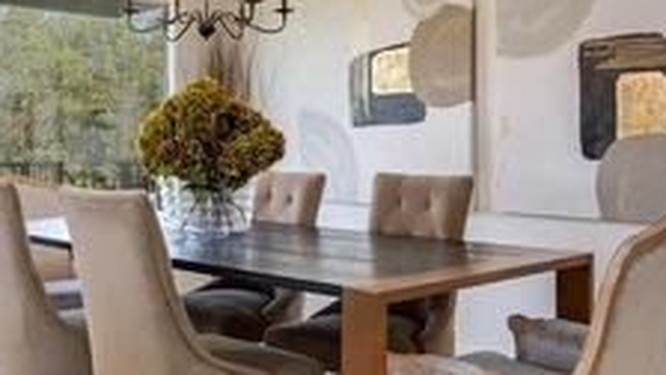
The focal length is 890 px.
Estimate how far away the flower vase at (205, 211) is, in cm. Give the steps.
Endpoints: (162, 205), (251, 213)
Physical size: about 33.7 cm
Size in pixels = sqrt((251 - 162)^2 + (213 - 205)^2) = 89 px
Distance = focal length * physical size / size in pixels = 890 * 33.7 / 89 = 337.0 cm
